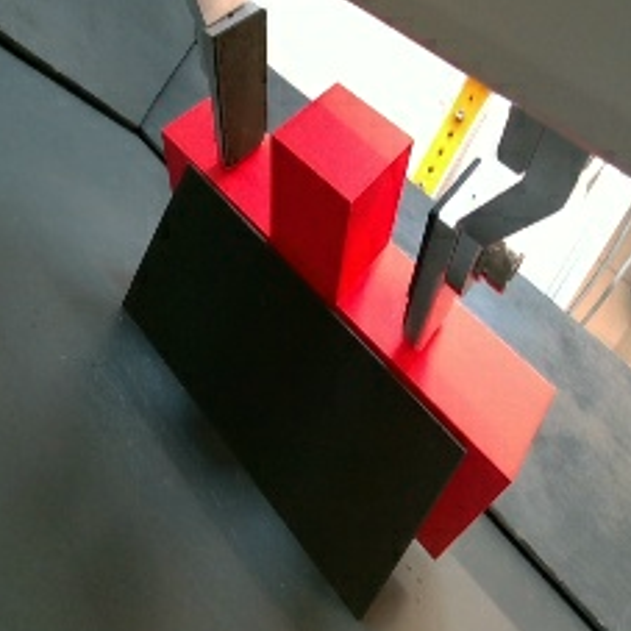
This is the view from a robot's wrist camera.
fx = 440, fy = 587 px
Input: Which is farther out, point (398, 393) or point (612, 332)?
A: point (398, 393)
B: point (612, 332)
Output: B
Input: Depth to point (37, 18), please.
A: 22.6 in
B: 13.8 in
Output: B
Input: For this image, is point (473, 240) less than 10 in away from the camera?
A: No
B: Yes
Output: B
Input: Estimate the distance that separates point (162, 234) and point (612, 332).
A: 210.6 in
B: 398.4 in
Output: A
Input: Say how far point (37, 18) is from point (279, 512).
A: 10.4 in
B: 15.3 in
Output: B
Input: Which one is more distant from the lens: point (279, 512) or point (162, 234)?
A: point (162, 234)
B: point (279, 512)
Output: A
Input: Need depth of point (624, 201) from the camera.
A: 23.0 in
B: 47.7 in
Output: A
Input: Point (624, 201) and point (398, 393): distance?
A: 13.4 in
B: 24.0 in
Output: B
